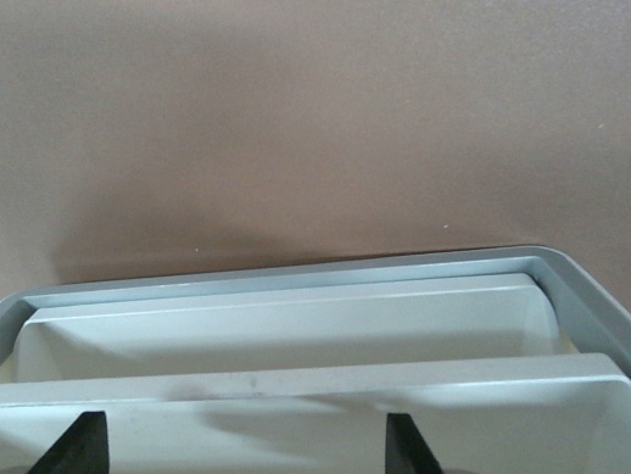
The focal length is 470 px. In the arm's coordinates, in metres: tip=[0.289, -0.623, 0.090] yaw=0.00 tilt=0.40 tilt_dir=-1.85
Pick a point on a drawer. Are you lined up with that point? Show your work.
Drawer: pixel (286, 383)
Going straight down, the gripper lands at: (248, 433)
Offset right in the image ≈ 0.013 m
Offset up in the image ≈ 0.020 m
Image right, in the arm's axes = (cos(yaw), sin(yaw)) = (cos(0.00), sin(0.00)) = (1.000, 0.000)
Image up, in the arm's axes = (-sin(yaw), cos(yaw)) = (0.000, 1.000)
Move = offset right · image right + offset up · image up = 0.013 · (1.000, 0.000) + 0.020 · (0.000, 1.000) = (0.013, 0.020) m
New position = tip + move = (0.289, -0.623) + (0.013, 0.020) = (0.302, -0.603) m
Distance to move = √(0.013² + 0.020²) = 0.024 m
Lined up (within 0.02 m)? 0.024 ≥ 0.02, so no
